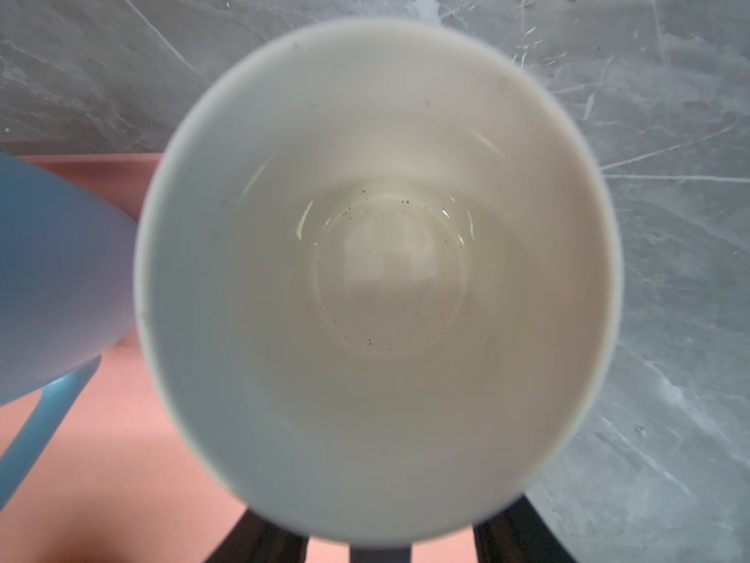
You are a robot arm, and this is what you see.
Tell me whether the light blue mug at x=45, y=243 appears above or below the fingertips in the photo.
The light blue mug at x=45, y=243 appears above the fingertips in the photo.
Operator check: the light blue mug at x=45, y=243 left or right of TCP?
Left, I think.
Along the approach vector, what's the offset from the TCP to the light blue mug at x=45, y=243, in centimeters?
Estimated 2.4 centimeters.
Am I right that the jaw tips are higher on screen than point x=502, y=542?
Yes.
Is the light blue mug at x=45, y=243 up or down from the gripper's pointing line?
Shift up.
